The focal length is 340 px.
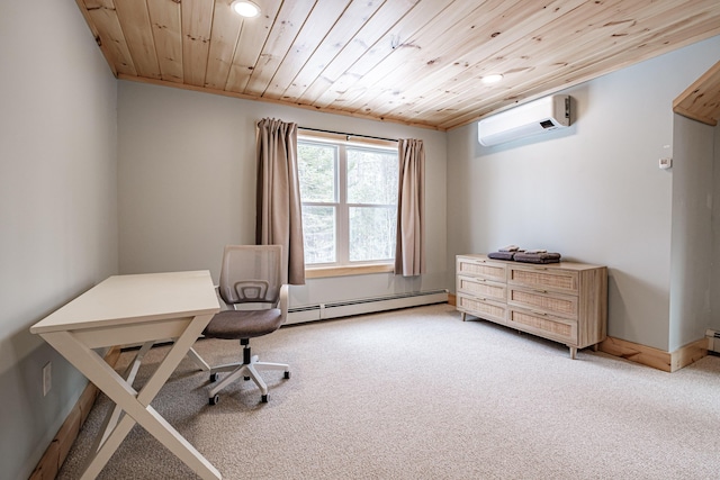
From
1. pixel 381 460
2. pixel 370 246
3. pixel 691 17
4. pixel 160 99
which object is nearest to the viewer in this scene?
pixel 381 460

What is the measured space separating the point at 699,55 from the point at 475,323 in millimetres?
2799

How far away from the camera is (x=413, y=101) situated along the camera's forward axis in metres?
3.60

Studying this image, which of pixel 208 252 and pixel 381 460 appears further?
pixel 208 252

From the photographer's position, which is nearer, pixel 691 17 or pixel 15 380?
pixel 15 380

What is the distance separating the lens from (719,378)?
2396 millimetres

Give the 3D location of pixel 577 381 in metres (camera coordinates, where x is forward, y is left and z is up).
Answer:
(2.35, -1.50, -0.98)

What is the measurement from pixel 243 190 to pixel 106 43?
1494mm

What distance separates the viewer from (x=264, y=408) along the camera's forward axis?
6.59 feet

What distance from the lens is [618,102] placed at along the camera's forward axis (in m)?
2.79

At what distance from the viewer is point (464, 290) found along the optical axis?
377cm

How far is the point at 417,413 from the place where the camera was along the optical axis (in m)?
1.95

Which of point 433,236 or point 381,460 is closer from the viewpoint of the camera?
point 381,460

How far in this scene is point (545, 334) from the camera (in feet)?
9.62

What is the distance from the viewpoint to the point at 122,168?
2969 mm

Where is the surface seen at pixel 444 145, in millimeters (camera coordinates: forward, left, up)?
(4629, -1156, 1286)

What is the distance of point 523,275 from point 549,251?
0.49 meters

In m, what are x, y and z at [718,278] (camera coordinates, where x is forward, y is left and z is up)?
(2.81, -2.96, -0.32)

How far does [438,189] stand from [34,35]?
398 cm

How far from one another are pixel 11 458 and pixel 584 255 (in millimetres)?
3796

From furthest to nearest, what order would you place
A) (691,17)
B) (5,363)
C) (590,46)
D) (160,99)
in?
(160,99), (590,46), (691,17), (5,363)

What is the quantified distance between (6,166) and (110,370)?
0.83 metres

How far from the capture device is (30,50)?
1413 millimetres
